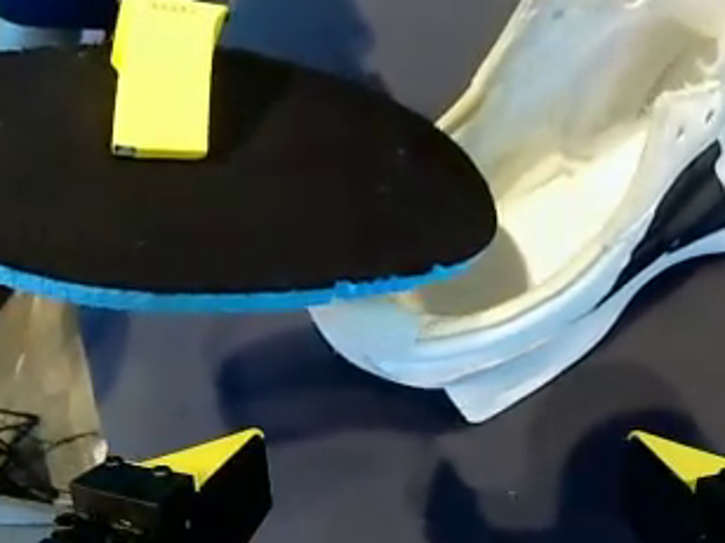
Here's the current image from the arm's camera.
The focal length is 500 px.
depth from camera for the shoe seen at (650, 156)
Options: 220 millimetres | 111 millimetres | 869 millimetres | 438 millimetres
111 millimetres
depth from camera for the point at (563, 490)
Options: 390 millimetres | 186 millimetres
186 millimetres
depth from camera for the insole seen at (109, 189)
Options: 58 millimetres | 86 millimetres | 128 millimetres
86 millimetres
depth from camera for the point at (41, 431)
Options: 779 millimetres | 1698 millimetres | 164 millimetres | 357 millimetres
1698 millimetres
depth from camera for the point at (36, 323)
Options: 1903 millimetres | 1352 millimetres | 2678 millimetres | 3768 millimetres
1903 millimetres
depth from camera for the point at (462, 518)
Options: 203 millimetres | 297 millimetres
203 millimetres
